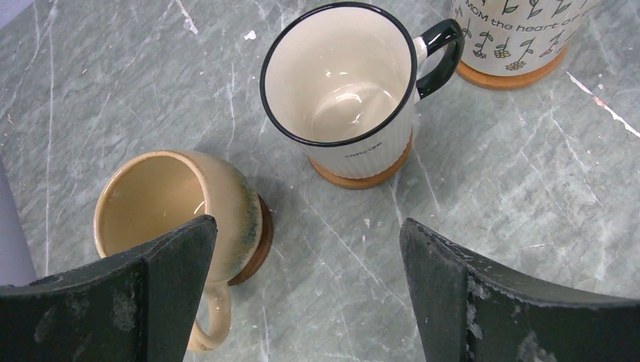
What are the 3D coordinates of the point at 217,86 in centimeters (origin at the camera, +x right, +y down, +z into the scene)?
(-10.2, -9.7, 32.7)

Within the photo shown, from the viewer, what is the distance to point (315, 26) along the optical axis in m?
0.20

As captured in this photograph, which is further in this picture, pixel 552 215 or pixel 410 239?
pixel 552 215

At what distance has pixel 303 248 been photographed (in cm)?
27.1

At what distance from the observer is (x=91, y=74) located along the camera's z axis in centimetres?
37.5

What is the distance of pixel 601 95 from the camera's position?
0.24 m

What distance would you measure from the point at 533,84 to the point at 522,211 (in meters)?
0.10

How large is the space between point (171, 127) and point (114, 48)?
0.14m

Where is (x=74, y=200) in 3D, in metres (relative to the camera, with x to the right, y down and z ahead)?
(-0.260, 0.018, 0.342)

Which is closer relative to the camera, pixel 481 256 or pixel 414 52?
pixel 481 256

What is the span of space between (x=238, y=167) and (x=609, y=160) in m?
0.29

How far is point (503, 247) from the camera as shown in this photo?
23.4 centimetres

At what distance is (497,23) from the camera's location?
0.674 ft

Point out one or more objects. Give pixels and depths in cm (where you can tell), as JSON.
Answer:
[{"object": "brown coaster", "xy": [265, 240]}, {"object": "tan mug", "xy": [173, 211], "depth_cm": 26.3}]

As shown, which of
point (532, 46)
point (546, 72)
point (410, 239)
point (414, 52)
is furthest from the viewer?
point (546, 72)

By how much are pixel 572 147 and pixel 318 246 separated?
0.20 metres

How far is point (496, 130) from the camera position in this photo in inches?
9.94

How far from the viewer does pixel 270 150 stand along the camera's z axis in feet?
0.97
